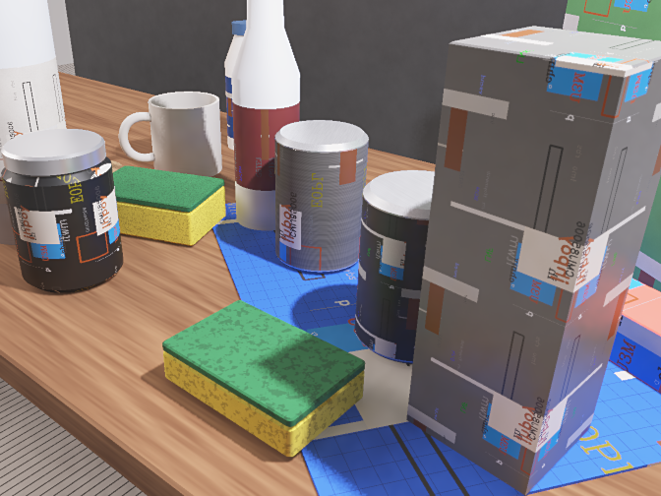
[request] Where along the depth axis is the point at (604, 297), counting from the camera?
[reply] about 31.5 centimetres
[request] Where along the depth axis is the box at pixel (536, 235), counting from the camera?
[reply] about 28.5 centimetres
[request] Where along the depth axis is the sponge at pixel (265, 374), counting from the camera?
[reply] about 36.8 centimetres
